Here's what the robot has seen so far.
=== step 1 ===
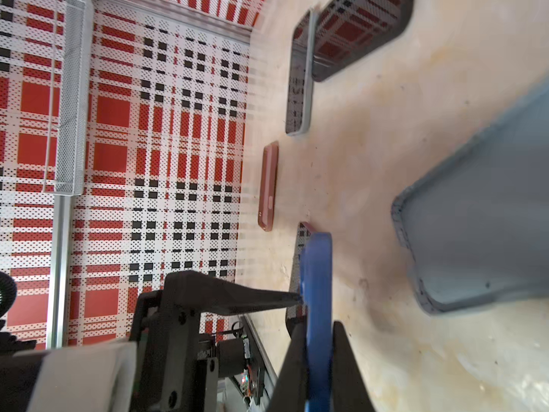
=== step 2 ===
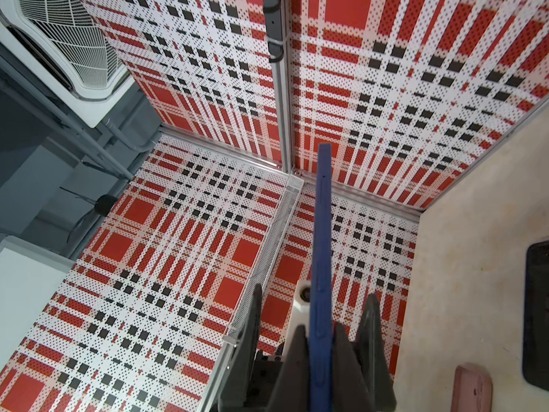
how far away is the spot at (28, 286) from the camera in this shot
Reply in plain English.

About 0.90 m from the camera.

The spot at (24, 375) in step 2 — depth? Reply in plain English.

0.76 m, roughly.

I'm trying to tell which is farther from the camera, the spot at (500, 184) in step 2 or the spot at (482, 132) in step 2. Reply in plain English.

The spot at (482, 132) in step 2 is further.

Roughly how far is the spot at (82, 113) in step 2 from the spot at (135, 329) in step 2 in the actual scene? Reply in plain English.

I'd say 1.85 m.

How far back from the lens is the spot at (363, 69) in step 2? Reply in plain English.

The camera is 0.47 m from the spot at (363, 69) in step 2.

